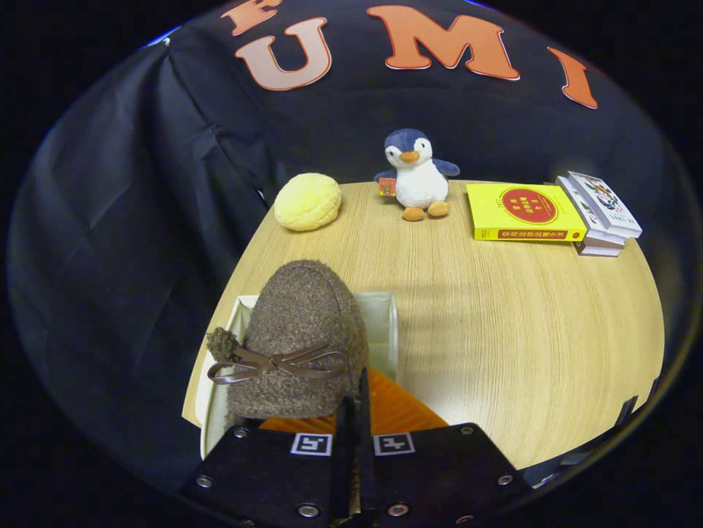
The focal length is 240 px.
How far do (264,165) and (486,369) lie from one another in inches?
41.73

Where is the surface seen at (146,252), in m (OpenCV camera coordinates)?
(-0.704, -0.055, 0.600)

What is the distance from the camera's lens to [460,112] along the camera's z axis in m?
0.469

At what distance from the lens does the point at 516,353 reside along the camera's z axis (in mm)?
293

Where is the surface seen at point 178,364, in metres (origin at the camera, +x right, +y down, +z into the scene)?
(-0.658, 0.424, 0.656)

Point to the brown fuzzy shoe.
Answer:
(297, 337)

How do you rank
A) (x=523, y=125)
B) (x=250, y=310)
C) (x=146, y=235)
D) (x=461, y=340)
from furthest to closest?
(x=146, y=235) → (x=523, y=125) → (x=461, y=340) → (x=250, y=310)

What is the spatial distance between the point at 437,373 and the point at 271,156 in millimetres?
979

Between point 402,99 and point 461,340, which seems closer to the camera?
point 461,340

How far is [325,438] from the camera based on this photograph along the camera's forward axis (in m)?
0.060

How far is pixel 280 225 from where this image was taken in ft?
2.119

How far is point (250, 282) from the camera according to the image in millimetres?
540

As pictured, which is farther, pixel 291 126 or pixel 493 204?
pixel 291 126

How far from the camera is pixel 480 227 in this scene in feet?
1.386

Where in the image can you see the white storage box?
(385, 323)

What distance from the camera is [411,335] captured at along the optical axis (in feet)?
1.204

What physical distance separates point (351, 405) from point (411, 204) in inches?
19.52

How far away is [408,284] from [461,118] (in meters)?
0.534

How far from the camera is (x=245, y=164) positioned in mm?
856
